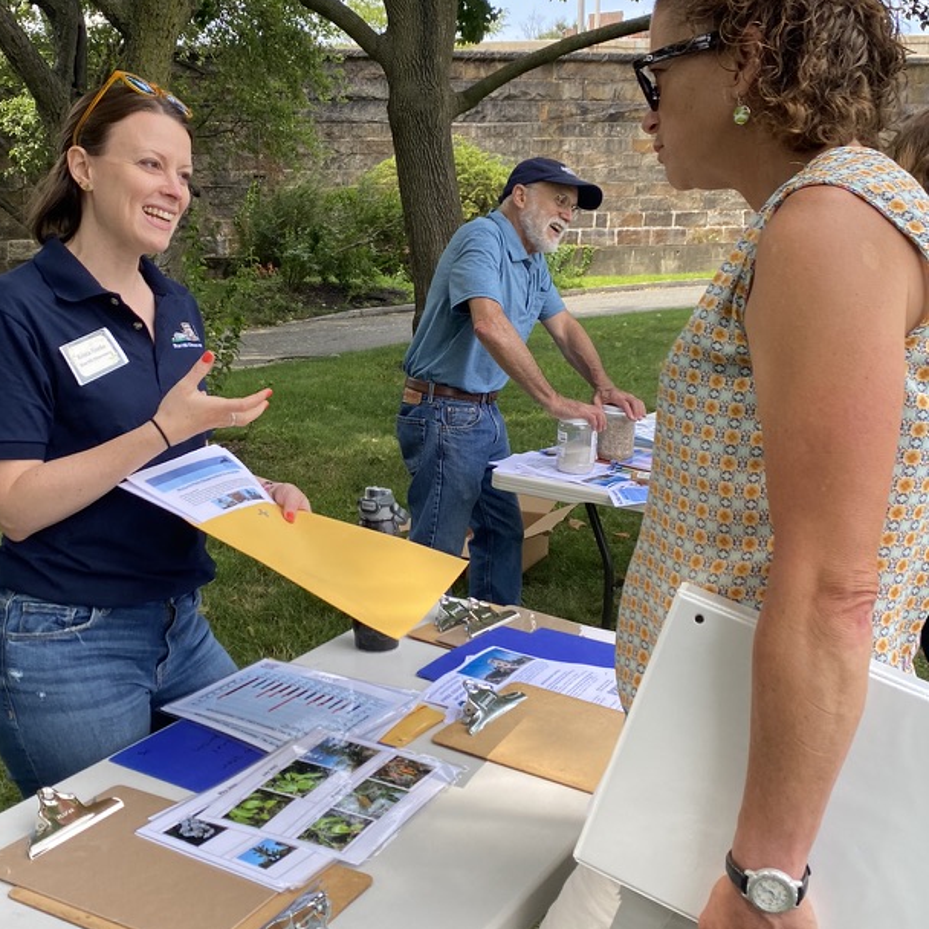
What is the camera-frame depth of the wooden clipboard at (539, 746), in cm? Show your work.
Opposite edges: (436, 731), (599, 783)
True span parallel to the image plane ≈ 28.5 cm
Span in the image = √((599 - 436)² + (783 - 731)²) = 171 px
Focal length ≈ 1100 px
Depth = focal length · true span / span in the image = 1100 · 28.5 / 171 = 183.3 cm
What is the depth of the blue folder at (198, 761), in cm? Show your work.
Opposite edges: (112, 763), (266, 752)
True span parallel to the image plane ≈ 25.2 cm
Span in the image = √((266 - 112)² + (763 - 752)²) = 154 px
Depth = focal length · true span / span in the image = 1100 · 25.2 / 154 = 180.0 cm
